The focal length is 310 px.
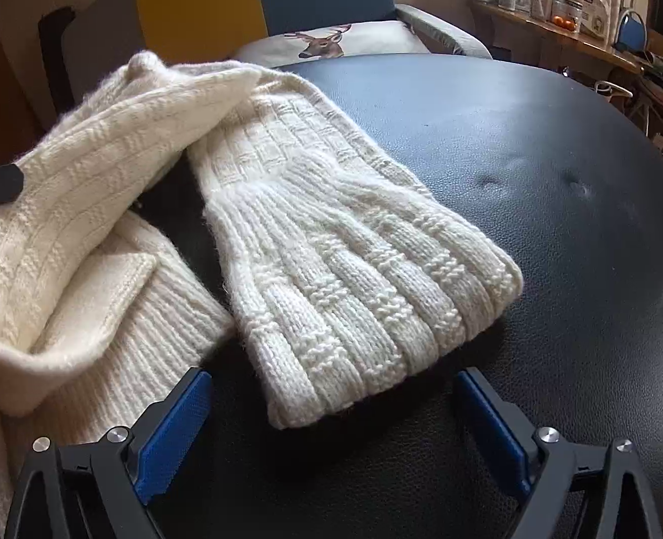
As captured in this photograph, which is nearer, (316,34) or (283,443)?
(283,443)

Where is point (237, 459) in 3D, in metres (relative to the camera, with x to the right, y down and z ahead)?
(-0.038, 0.076, 0.104)

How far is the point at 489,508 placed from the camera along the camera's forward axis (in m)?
0.079

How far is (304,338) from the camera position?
0.100 meters

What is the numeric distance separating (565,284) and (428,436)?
0.103m

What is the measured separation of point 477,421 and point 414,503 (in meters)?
0.039

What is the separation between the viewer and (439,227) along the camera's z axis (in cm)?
12.0

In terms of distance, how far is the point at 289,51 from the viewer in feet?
1.904

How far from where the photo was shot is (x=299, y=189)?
5.87 inches

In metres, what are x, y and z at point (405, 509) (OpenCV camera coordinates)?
(0.027, 0.087, 0.086)

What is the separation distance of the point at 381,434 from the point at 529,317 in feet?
0.275

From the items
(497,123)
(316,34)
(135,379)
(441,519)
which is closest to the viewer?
(441,519)

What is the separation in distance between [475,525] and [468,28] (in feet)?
4.464

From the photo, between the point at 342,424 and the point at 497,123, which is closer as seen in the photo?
the point at 342,424

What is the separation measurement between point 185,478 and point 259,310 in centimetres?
8.3

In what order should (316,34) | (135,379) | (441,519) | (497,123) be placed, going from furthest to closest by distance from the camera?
(316,34) → (497,123) → (135,379) → (441,519)

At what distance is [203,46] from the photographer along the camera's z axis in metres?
0.674

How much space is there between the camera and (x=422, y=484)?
9.1cm

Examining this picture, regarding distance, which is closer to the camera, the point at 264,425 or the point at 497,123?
the point at 264,425

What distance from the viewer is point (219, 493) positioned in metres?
0.095

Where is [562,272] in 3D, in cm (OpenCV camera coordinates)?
(12.1, 0.1, 13.0)

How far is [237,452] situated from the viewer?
106 mm

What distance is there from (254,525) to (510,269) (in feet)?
0.464
